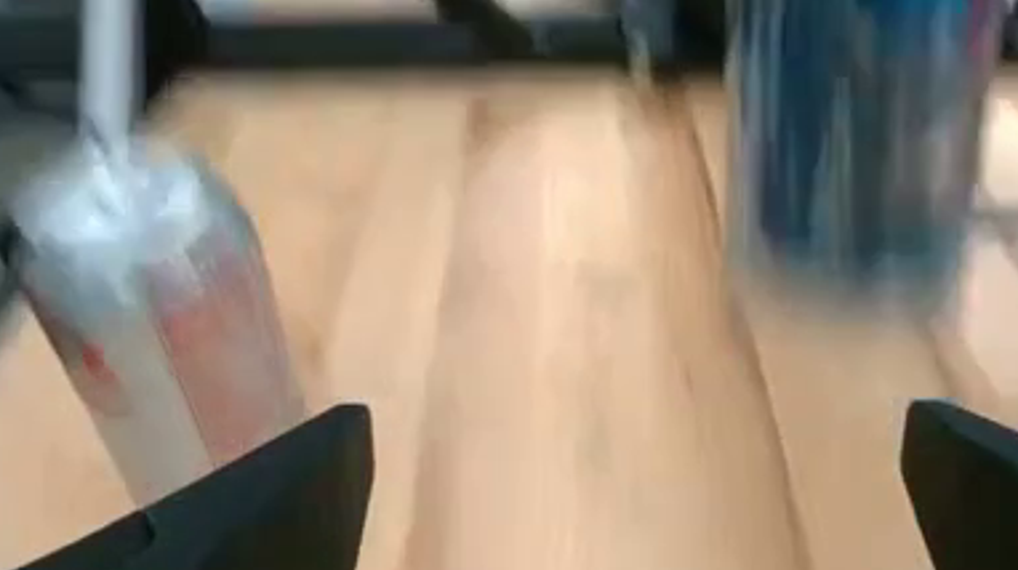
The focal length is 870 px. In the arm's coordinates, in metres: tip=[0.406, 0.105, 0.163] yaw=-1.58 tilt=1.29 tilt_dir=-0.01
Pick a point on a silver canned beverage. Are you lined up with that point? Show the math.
Silver canned beverage: at (137, 257)
Where the gripper would land if lowered vertically: below the picture
Error right in the picture ≈ -0.126 m
Error up in the picture ≈ 0.113 m
Picture right, in the arm's axes = (cos(yaw), sin(yaw)) = (cos(-1.58), sin(-1.58)) = (-0.009, -1.000)
Picture up, in the arm's axes = (-sin(yaw), cos(yaw)) = (1.000, -0.009)
Move = error right · picture right + error up · picture up = -0.126 · (-0.009, -1.000) + 0.113 · (1.000, -0.009) = (0.114, 0.125) m
Target = tip + move = (0.406, 0.105) + (0.114, 0.125) = (0.520, 0.230) m
Distance to move = √(0.114² + 0.125²) = 0.169 m
Lined up (within 0.02 m)? 0.169 ≥ 0.02, so no
